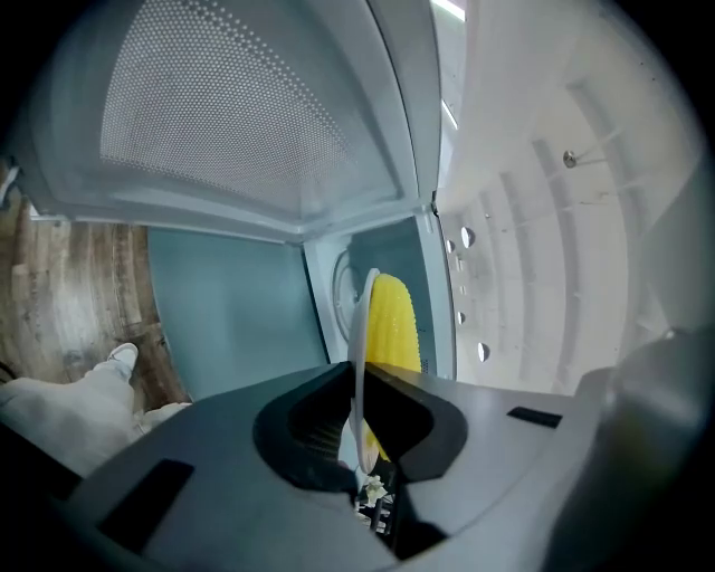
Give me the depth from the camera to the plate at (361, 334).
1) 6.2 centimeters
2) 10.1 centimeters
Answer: 2
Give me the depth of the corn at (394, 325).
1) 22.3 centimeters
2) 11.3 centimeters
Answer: 2
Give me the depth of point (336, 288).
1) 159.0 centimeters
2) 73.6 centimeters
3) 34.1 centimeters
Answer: 3
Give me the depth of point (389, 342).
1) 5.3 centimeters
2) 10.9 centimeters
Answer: 2
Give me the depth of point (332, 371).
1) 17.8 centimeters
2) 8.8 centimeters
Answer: 2
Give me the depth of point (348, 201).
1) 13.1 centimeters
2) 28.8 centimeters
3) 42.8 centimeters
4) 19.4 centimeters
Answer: 4
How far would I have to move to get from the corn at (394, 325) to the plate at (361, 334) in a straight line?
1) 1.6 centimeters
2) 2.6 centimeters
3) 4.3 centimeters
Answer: 2
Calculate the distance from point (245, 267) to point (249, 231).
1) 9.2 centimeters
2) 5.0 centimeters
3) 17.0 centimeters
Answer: 2
